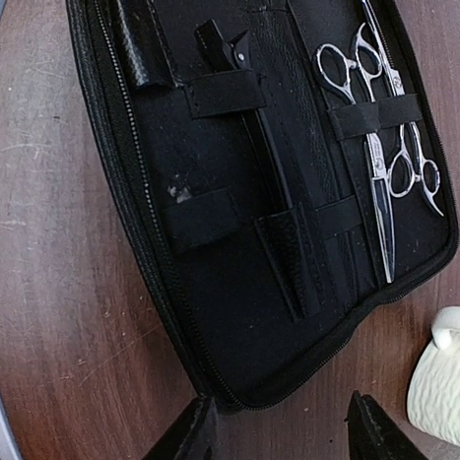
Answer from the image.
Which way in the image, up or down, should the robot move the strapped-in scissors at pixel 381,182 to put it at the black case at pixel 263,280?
Down.
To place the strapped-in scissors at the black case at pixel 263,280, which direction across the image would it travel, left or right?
Left.
